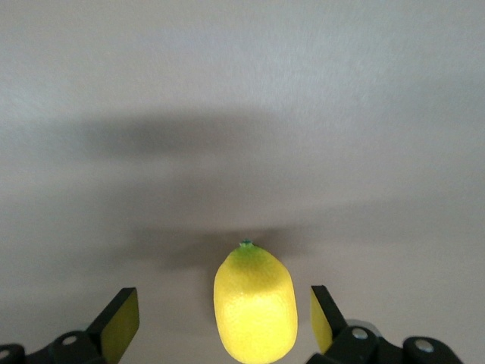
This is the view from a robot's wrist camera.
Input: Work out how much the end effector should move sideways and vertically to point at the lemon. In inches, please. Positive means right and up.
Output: +0.7, -1.1
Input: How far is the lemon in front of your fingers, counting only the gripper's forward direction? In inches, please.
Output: 0.9
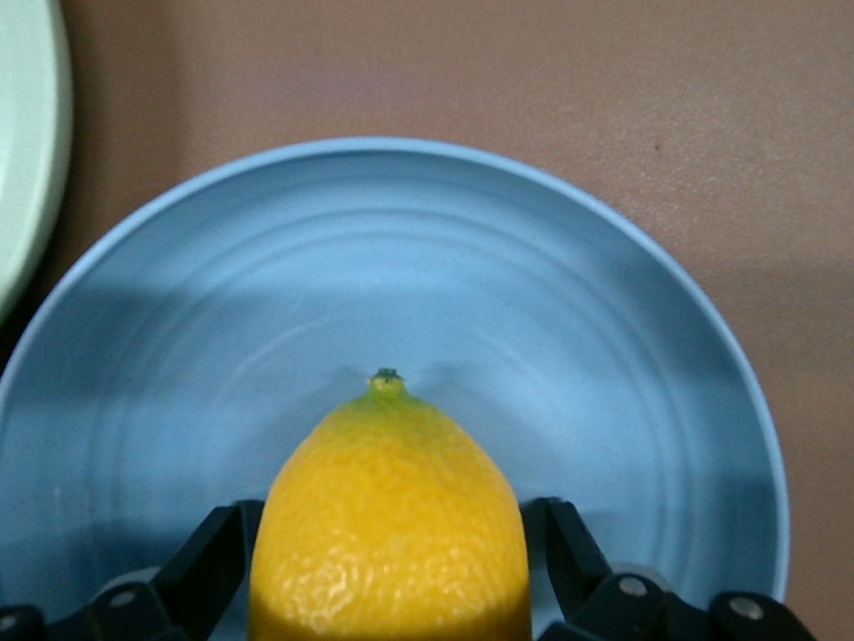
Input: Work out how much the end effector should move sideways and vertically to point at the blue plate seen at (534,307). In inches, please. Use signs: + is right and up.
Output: +1.5, +2.6
